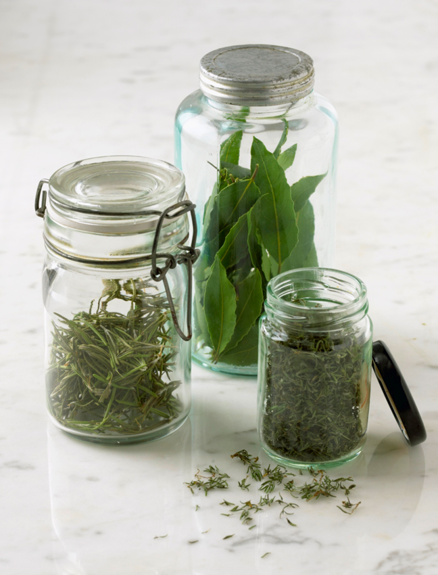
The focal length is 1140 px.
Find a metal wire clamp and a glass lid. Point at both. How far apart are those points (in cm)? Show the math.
Metal wire clamp: pixel (175, 260), depth ≈ 60.1 cm
Glass lid: pixel (113, 191), depth ≈ 60.4 cm
Gap across the image ≈ 4.9 cm
Depth gap = 60.4 - 60.1 = 0.3 cm
Total distance = sqrt(gap across the image^2 + depth gap^2) = sqrt(4.9^2 + 0.3^2) = 4.9 cm
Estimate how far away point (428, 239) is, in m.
0.865
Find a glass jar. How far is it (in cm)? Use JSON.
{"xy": [253, 188], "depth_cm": 64.5}
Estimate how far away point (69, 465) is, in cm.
62.6
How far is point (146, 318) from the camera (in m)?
0.618
